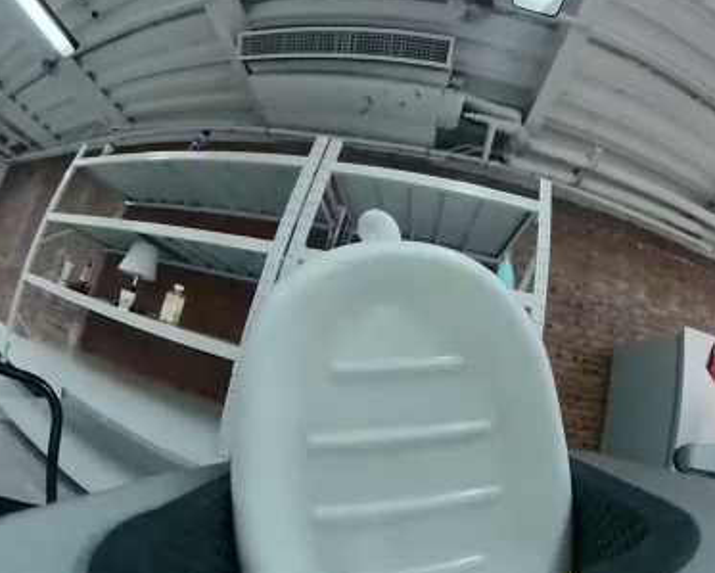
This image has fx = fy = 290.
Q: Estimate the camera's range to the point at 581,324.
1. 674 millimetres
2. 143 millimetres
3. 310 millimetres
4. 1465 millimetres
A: 4. 1465 millimetres
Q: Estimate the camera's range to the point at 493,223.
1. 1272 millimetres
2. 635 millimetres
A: 1. 1272 millimetres
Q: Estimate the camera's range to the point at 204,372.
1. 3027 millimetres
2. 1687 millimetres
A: 2. 1687 millimetres
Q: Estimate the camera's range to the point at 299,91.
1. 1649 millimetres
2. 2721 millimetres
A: 1. 1649 millimetres
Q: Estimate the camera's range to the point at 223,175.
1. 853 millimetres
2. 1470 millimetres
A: 2. 1470 millimetres
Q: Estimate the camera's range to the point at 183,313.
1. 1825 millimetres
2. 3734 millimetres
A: 1. 1825 millimetres
